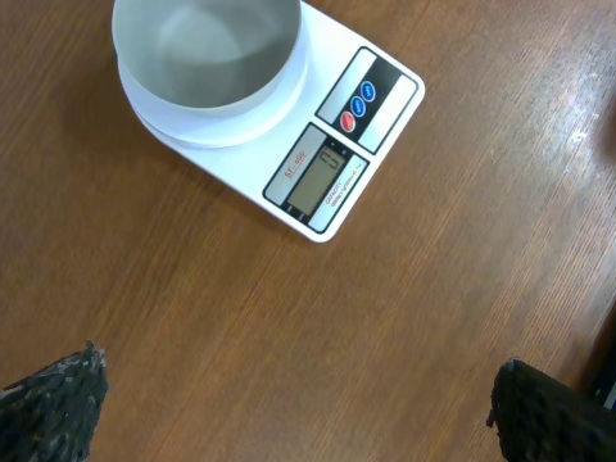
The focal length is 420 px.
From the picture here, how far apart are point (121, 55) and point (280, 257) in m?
0.17

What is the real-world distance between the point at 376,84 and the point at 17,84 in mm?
301

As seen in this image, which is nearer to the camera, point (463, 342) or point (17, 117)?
point (463, 342)

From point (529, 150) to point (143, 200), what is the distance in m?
0.31

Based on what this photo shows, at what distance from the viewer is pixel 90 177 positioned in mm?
339

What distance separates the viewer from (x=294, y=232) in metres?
0.33

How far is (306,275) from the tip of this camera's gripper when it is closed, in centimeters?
23.1

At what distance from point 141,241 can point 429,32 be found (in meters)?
0.29

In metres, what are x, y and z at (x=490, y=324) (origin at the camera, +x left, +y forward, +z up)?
(-0.140, 0.319, -0.071)

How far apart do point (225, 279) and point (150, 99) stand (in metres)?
0.14

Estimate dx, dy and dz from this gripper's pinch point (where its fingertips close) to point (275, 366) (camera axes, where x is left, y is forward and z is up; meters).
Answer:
(0.024, 0.224, -0.070)

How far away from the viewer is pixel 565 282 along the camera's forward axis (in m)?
0.32

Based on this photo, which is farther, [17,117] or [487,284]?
[17,117]

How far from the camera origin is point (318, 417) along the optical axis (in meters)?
0.31

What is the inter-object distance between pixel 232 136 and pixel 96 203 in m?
0.13

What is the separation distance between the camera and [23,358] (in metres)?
0.32

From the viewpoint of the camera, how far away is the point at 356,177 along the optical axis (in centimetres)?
31.8

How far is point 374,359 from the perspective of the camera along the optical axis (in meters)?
0.32

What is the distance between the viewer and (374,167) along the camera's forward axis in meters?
0.32

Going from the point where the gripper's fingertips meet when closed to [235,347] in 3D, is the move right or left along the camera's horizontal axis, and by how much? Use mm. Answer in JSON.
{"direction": "left", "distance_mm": 55}

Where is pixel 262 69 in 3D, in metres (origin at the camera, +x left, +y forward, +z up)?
(0.032, 0.296, 0.115)

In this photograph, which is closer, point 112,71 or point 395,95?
point 395,95

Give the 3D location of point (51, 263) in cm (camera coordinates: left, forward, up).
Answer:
(20.6, 33.1, -2.6)

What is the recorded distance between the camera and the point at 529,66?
341 millimetres

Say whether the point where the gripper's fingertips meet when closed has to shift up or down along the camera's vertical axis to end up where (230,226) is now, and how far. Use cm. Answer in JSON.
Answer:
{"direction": "up", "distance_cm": 3.7}
